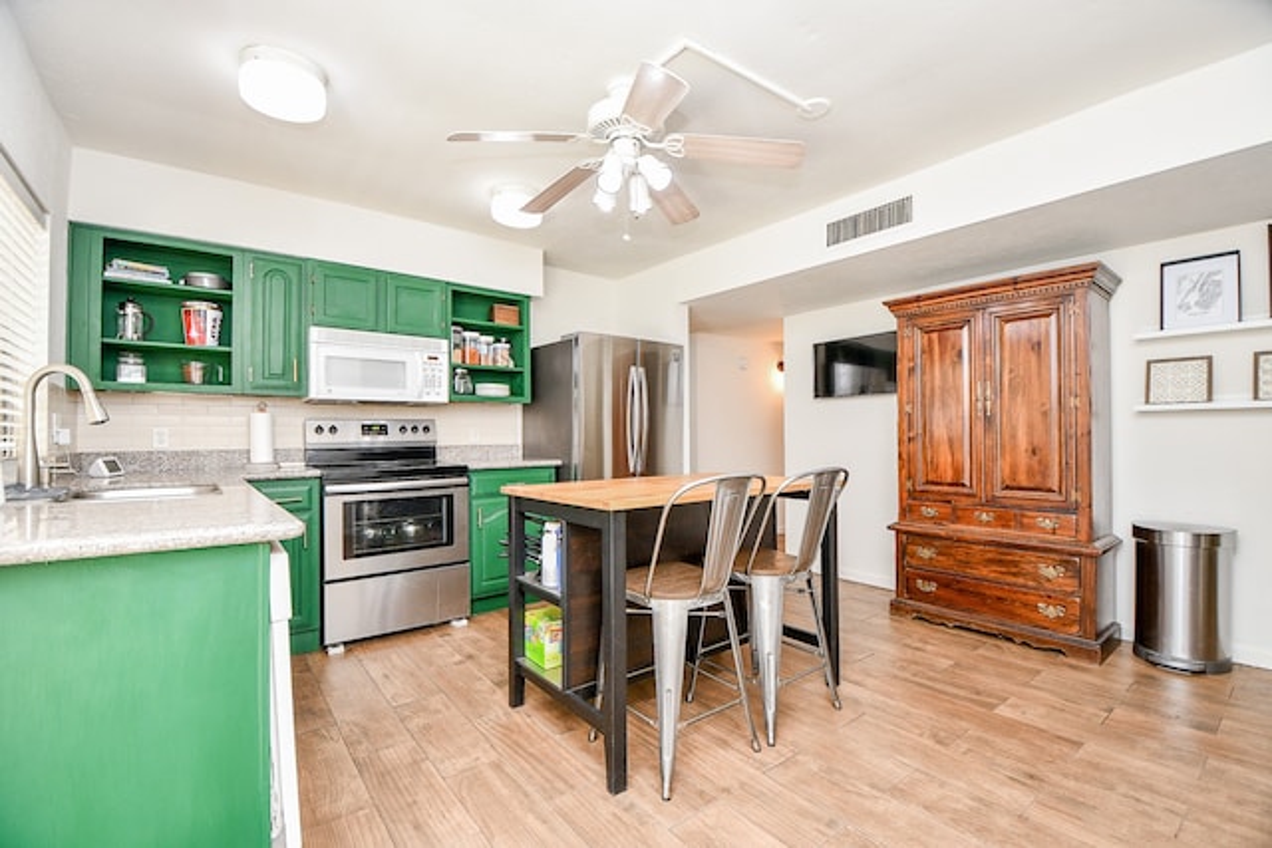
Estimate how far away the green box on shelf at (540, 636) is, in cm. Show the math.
Endpoints: (543, 602), (542, 670)
Real span ≈ 27.8 cm
Apparent span = √((543 − 542)² + (670 − 602)²) = 68 px
Focal length ≈ 580 px
Distance from the camera = focal length × real span ÷ apparent span = 580 × 27.8 ÷ 68 = 237.1 cm
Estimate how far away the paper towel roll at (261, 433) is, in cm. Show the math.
Endpoints: (260, 401), (262, 465)
Real span ≈ 37.1 cm
Apparent span = √((262 − 260)² + (465 − 401)²) = 64 px
Distance from the camera = focal length × real span ÷ apparent span = 580 × 37.1 ÷ 64 = 336.2 cm
